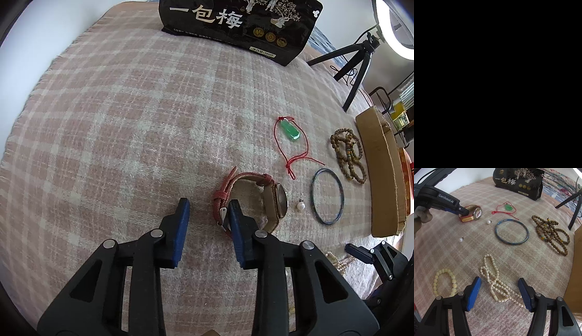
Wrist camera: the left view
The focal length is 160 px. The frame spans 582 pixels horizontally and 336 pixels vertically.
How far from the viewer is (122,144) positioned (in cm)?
12.4

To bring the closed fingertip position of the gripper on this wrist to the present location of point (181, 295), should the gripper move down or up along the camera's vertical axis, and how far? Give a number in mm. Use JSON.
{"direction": "down", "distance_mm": 74}

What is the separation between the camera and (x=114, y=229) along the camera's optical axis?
103 mm

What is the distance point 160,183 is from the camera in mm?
122

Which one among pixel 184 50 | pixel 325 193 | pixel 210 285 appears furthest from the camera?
pixel 184 50

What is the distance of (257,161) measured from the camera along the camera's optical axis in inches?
5.71

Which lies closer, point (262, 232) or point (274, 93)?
point (262, 232)

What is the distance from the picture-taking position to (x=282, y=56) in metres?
0.204

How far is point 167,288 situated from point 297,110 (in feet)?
0.814

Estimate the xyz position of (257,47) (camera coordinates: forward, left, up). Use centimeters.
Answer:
(19.8, -8.0, 18.6)

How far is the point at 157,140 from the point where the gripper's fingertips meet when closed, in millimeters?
68

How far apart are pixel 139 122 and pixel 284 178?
148 mm

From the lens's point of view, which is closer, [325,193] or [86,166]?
[86,166]

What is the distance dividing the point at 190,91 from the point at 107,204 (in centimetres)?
13.4

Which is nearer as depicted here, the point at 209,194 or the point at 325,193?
the point at 209,194

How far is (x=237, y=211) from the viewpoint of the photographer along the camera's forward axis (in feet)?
0.321

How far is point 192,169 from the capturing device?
0.428ft

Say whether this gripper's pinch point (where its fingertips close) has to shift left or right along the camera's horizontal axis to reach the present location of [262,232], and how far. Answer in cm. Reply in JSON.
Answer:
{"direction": "right", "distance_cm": 3.0}

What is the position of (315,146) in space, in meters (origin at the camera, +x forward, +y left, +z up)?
(0.169, -0.137, 0.021)

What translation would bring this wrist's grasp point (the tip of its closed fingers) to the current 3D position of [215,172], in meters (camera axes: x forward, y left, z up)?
(0.003, -0.007, 0.027)

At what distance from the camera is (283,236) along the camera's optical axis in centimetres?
12.7

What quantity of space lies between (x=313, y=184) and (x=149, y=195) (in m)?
0.166

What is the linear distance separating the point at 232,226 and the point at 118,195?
89 millimetres

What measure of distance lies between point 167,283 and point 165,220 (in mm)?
61

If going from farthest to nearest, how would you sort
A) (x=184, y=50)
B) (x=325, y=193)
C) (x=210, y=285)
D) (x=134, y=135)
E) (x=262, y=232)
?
(x=184, y=50), (x=325, y=193), (x=134, y=135), (x=210, y=285), (x=262, y=232)

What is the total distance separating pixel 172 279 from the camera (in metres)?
0.100

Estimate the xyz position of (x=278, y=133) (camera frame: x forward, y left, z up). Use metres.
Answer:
(0.162, -0.079, 0.032)
